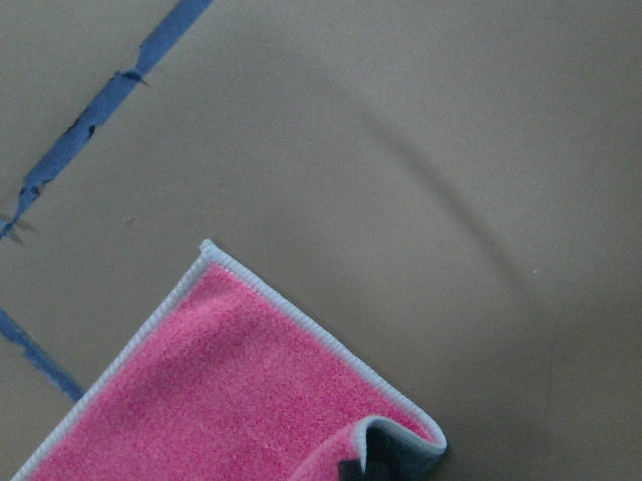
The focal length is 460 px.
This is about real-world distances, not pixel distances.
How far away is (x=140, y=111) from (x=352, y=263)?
0.375ft

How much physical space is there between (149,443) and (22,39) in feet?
0.630

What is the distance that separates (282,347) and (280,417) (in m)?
0.034

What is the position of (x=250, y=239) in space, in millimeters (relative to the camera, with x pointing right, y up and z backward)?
(-32, 0, -209)

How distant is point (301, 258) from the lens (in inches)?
8.23

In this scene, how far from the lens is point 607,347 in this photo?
0.209m

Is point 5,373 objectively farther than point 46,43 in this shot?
Yes

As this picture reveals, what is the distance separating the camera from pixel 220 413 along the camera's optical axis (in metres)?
0.219

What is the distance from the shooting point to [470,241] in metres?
0.205

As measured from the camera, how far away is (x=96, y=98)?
0.202 metres

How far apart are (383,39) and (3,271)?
202mm

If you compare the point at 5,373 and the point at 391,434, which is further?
the point at 5,373

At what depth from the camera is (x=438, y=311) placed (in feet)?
0.688

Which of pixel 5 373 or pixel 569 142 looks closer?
pixel 569 142

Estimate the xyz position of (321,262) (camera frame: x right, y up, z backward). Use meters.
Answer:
(0.000, -0.010, -0.209)

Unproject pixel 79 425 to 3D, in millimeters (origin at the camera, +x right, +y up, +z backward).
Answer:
(-117, -90, -223)

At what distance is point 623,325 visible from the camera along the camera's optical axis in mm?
207

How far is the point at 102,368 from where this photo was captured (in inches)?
8.66

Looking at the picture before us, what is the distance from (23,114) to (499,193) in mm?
212

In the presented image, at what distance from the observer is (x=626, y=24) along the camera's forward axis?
0.619 feet
